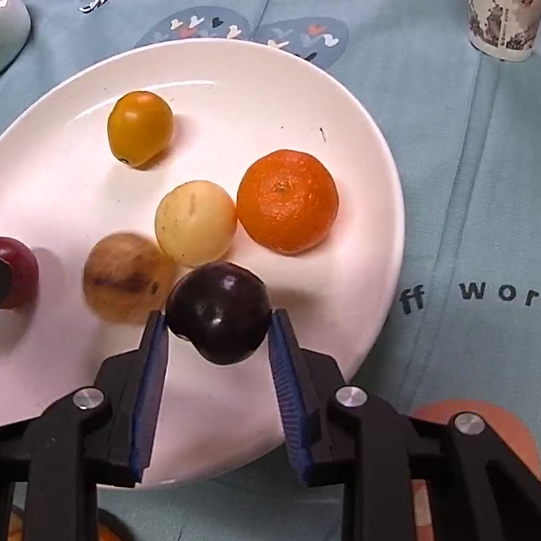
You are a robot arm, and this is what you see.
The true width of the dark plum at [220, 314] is 3.0cm.
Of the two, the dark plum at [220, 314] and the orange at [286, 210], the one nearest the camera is the dark plum.
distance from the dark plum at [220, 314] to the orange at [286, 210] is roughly 6.8cm
